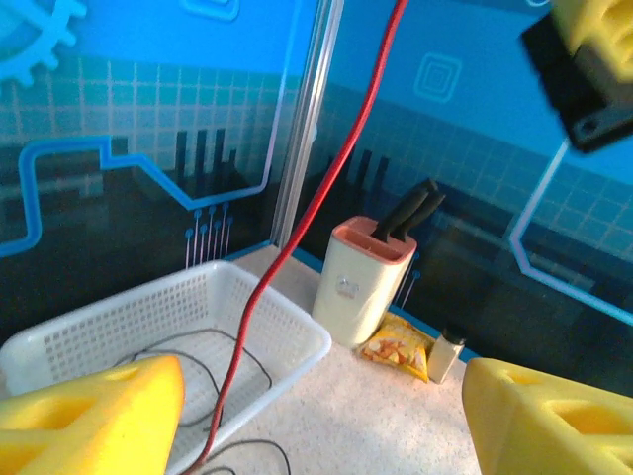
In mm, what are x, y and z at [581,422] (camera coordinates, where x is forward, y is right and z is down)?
(70, 49, 34)

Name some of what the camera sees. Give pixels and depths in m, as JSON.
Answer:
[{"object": "snack packet", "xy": [401, 348], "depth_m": 0.682}, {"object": "knife block", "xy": [368, 282], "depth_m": 0.641}]

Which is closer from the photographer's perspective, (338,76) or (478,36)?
(478,36)

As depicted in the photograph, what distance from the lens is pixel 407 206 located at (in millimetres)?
631

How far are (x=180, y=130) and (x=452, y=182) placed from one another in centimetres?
50.6

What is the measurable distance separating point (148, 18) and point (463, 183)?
0.584 meters

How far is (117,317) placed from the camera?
54.1cm

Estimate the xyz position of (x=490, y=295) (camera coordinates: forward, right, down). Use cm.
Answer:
(75.6, 34.2, 11.5)

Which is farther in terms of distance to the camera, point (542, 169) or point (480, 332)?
point (480, 332)

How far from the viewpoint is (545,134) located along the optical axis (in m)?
0.630

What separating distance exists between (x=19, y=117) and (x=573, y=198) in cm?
80.6

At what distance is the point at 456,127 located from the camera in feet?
2.322

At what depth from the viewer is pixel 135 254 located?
69.1 centimetres

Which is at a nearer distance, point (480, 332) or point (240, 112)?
point (240, 112)

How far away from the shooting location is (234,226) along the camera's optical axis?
879 mm

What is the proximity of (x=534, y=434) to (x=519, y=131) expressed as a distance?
69.7 cm

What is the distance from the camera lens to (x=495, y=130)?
672 mm

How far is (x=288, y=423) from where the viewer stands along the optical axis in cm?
55.2
